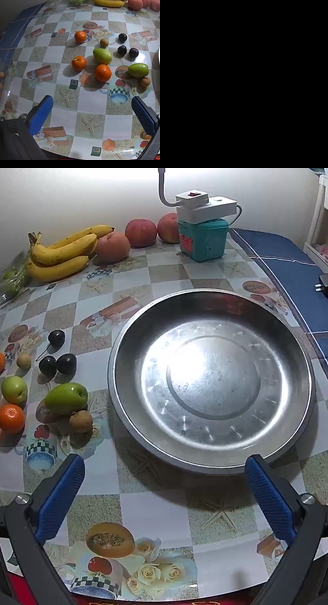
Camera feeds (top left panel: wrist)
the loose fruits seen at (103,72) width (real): 4 cm.
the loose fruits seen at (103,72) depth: 21 cm.
